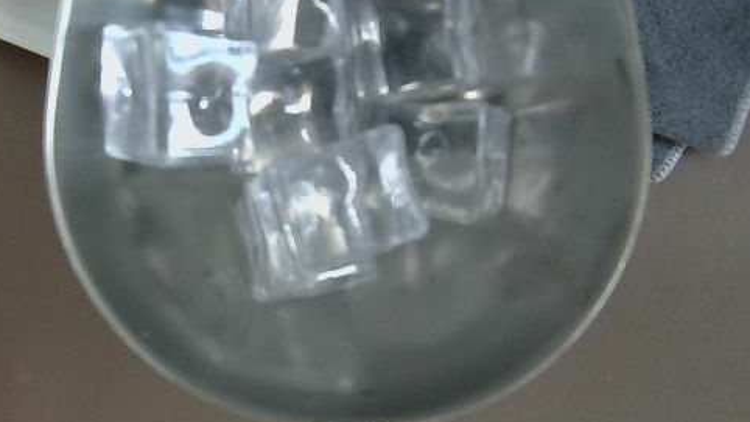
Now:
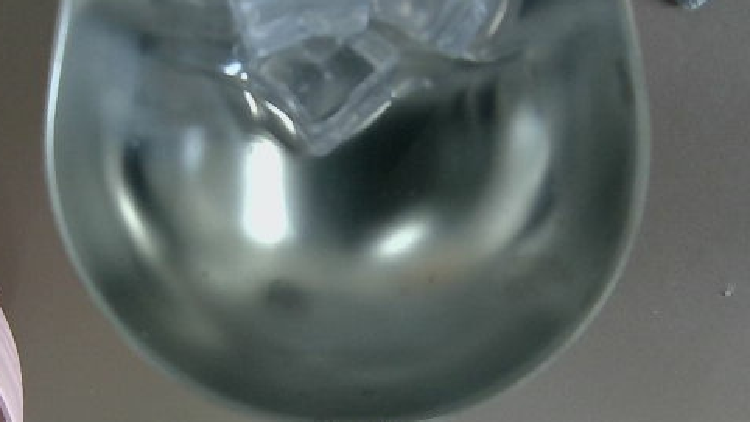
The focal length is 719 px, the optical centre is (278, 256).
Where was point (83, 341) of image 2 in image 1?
out of view
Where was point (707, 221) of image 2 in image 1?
[725, 397]
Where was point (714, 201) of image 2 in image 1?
[728, 374]
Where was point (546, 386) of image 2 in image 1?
out of view
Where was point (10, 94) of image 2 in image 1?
out of view
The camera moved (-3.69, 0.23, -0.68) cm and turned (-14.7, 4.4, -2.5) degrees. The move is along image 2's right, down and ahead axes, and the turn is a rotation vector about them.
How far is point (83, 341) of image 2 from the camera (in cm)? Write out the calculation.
Same point in image 1: out of view, so can't triangulate
Estimated depth ≈ 38.9 cm
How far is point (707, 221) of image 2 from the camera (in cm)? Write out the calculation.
Same point in image 1: (725, 397)
Lens distortion: small
With the camera's turn undone = (725, 397) rotated by (14.7, -4.4, 2.5) degrees = (642, 226)
Disparity in x = 642 - 707 = -65 px
Pixels from centre = 642 - 278 = 364 px
Depth = (focal length × move right - pixels from centre × move ahead) / disparity = (719 × (-3.69) - 364 × (-0.68)) / (-65) = (-2653.11 - (-247.52)) / (-65) = -2405.59 / (-65) = 37.0 cm
